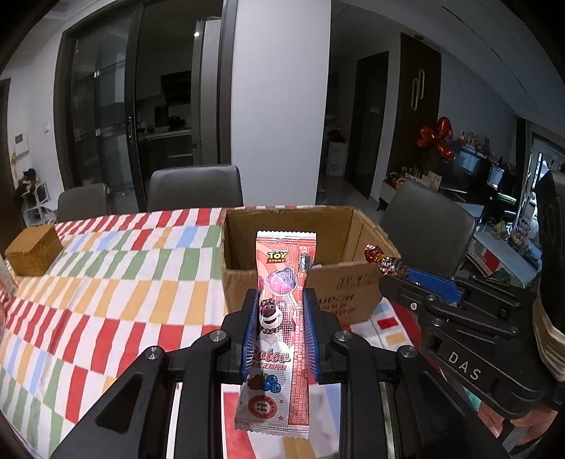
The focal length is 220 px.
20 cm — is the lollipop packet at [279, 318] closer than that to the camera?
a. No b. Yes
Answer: b.
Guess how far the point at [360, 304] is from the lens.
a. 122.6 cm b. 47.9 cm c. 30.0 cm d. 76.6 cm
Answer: c.
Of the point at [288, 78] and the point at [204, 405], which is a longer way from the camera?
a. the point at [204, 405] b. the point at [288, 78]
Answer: b.
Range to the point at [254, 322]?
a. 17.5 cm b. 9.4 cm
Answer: b.
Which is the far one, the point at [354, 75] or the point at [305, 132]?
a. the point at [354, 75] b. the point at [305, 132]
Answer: a.
